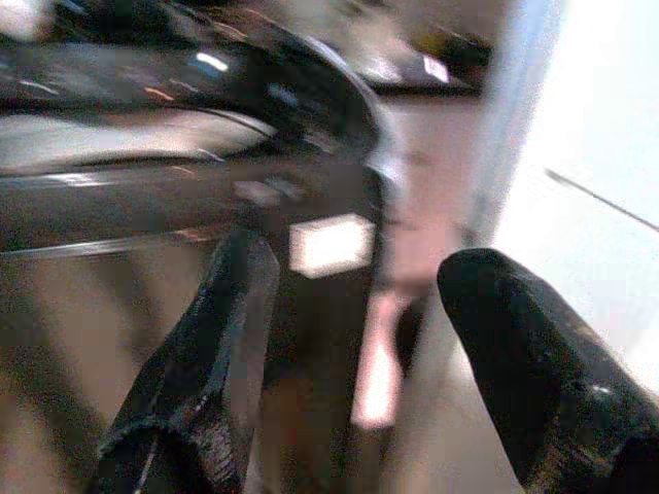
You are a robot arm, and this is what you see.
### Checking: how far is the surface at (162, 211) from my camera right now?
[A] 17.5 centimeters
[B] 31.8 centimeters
B

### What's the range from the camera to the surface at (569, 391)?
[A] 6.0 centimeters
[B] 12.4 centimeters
A

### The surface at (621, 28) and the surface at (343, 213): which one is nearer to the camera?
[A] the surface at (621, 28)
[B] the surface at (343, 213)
A

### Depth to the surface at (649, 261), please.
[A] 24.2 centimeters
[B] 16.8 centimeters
A

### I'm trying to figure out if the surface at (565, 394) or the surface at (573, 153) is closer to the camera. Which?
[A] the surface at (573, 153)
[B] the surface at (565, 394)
B

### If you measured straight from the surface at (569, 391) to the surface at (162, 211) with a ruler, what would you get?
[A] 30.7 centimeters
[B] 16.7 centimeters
A

